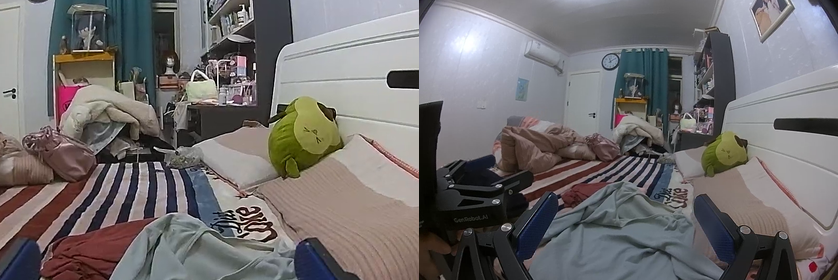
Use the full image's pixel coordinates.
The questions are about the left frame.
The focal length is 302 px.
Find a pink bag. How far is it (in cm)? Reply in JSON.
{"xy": [62, 152], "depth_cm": 114.3}
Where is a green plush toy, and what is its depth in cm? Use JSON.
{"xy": [305, 135], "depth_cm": 88.5}
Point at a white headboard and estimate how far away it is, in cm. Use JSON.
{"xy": [416, 76], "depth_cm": 64.4}
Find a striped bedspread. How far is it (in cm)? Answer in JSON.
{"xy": [91, 194], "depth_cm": 105.6}
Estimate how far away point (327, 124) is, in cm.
92.8
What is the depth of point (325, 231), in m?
0.53
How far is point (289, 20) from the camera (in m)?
1.63
